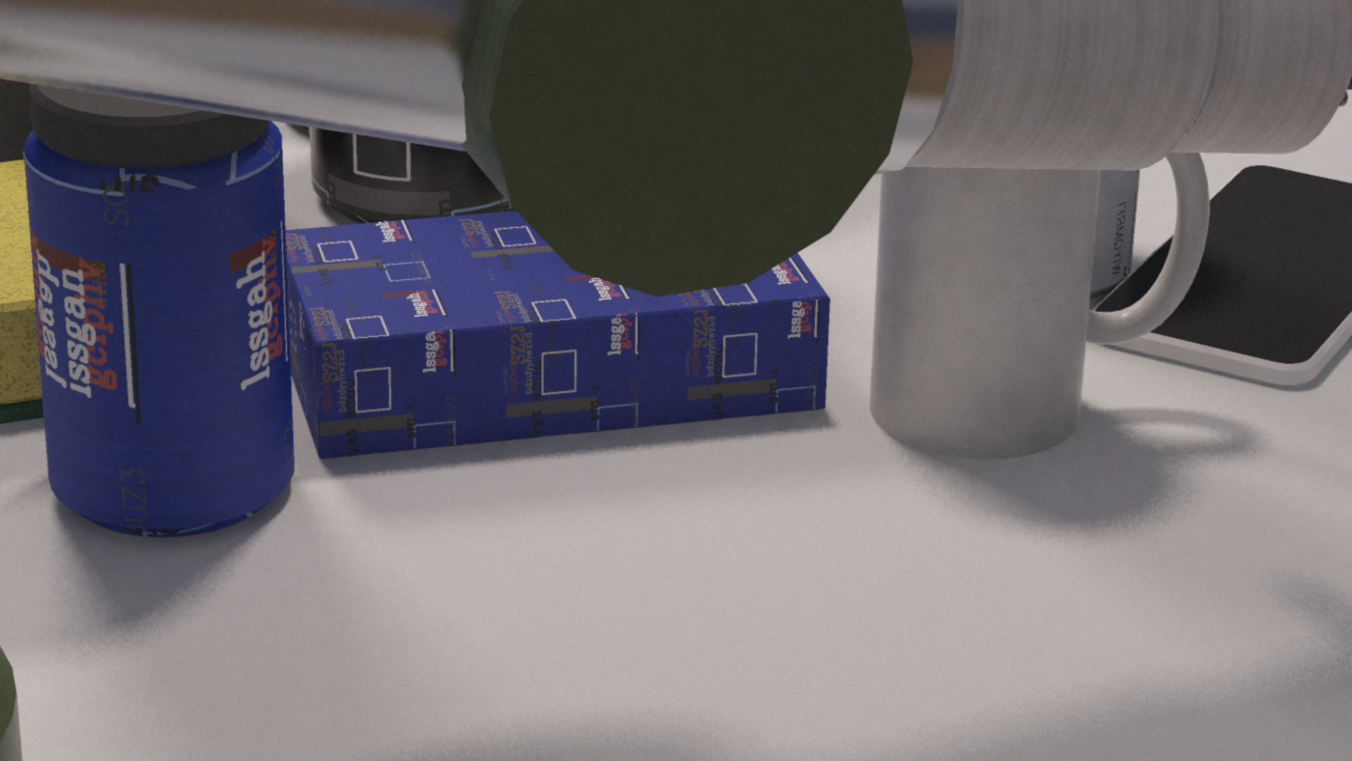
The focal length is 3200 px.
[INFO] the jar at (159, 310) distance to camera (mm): 882
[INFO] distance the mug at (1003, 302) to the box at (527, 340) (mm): 143
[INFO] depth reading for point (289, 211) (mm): 1133
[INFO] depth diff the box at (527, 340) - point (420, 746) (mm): 140
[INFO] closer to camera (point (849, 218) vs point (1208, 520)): point (1208, 520)
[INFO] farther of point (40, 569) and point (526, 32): point (40, 569)
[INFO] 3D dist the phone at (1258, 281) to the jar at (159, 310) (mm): 390
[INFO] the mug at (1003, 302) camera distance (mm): 951
